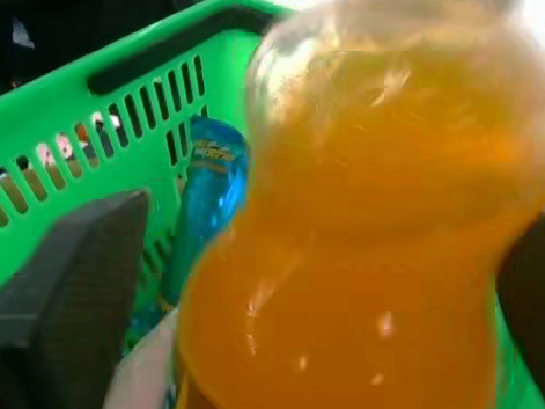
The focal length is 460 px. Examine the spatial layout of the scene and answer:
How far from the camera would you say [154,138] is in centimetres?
33.8

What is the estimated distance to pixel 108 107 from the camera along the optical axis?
11.58 inches

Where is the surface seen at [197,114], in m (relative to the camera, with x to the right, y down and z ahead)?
(-0.059, -0.071, 0.357)

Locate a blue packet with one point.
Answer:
(206,194)

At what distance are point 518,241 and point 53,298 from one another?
79 mm

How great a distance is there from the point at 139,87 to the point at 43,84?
65 millimetres

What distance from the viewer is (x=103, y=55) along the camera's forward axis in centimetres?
28.0

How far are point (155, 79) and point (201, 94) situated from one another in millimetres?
47

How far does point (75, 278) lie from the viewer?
0.068 meters

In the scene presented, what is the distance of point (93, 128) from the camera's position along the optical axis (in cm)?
29.0

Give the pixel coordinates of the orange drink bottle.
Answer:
(366, 239)

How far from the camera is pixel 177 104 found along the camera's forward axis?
1.124 ft

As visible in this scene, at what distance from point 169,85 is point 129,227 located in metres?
0.258

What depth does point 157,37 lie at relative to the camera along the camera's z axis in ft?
0.996

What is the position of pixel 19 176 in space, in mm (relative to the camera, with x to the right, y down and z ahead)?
(-147, -16, 263)

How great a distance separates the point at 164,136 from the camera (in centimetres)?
34.5
